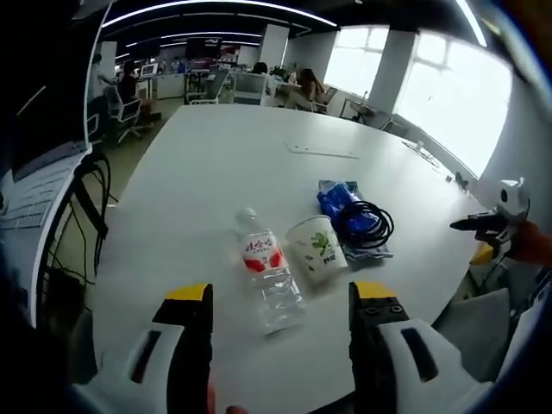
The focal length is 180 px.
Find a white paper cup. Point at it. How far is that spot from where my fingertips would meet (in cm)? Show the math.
Where the fingertips would meet: at (277, 275), depth ≈ 12.4 cm
White paper cup: at (313, 241), depth ≈ 23.1 cm
Forward = object depth − fingertip depth = 23.1 − 12.4 = 10.7 cm
Right of the fingertips ≈ 4.4 cm
Down from the fingertips ≈ -0.3 cm
Straight-line distance = √(forward² + right² + down²) = √(10.7² + 4.4² + (-0.3)²) = 11.6 cm
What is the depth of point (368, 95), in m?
2.633
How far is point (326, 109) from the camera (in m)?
2.656
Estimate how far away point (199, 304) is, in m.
0.078
